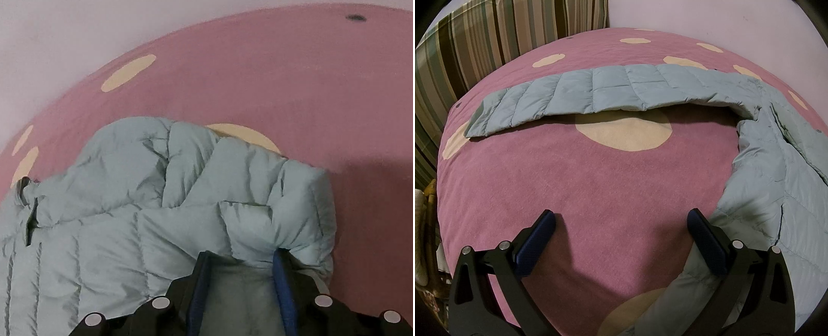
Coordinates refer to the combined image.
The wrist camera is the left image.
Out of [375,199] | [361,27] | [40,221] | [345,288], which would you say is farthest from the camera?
[361,27]

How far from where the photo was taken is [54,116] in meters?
0.468

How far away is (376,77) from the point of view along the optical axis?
0.582 ft

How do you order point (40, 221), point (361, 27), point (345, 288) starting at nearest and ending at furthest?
point (345, 288) < point (40, 221) < point (361, 27)

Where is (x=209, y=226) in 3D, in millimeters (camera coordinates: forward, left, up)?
(120, -1, -30)

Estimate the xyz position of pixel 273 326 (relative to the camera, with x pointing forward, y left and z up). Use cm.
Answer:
(8.1, -2.7, -6.9)

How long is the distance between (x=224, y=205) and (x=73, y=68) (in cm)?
59.8

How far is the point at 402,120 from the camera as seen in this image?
138 mm

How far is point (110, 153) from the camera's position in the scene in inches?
7.73

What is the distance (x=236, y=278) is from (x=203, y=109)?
0.171m

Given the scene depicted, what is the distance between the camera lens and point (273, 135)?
0.580ft

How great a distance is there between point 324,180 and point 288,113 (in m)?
0.099

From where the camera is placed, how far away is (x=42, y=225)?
0.198 meters

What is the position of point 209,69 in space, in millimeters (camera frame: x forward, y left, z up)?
(283, 0, 128)

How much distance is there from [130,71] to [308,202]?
0.398 m

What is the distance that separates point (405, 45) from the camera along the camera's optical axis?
0.659 feet

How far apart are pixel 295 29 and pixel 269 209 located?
0.312 m

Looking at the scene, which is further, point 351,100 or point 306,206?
point 351,100

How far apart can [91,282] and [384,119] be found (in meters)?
0.253

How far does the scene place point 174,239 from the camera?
127 mm

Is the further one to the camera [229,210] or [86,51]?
[86,51]

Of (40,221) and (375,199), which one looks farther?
(40,221)

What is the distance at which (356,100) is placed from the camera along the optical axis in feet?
0.554
